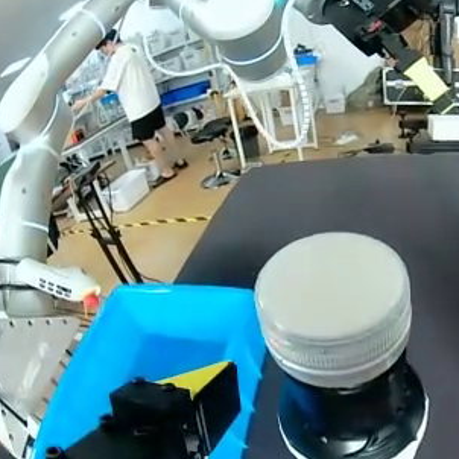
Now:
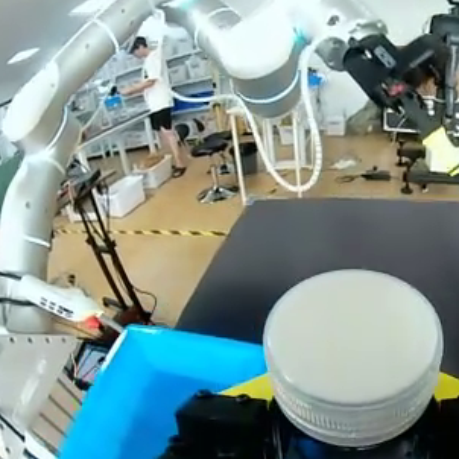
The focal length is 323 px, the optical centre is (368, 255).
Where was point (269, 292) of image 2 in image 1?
[266, 251]
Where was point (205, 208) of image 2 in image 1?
[210, 194]
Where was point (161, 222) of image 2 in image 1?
[167, 212]
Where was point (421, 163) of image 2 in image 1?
[424, 133]
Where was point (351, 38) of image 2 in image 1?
out of view
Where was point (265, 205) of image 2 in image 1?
[261, 171]
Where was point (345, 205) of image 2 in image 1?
[342, 164]
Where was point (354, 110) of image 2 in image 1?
[354, 86]
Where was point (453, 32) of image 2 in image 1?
[446, 1]
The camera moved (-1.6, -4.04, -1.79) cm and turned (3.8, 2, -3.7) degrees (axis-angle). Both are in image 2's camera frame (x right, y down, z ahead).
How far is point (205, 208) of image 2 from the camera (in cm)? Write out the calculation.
In image 1: (210, 194)
Lens distortion: too large to triangulate
Depth ≈ 218.0 cm
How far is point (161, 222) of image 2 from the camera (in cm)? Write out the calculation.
In image 1: (167, 212)
Lens distortion: too large to triangulate
Depth ≈ 203.3 cm
